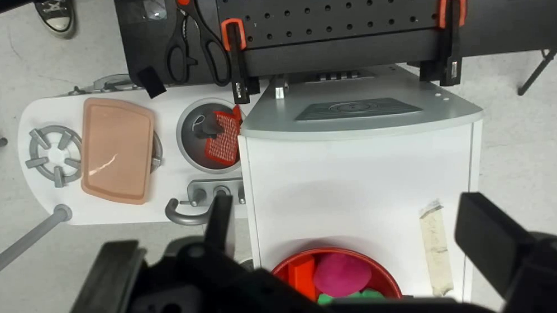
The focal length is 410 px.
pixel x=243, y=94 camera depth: 52.2 centimetres.
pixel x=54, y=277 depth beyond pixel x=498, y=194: 25.6 centimetres.
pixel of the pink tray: x=118, y=150
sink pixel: x=190, y=147
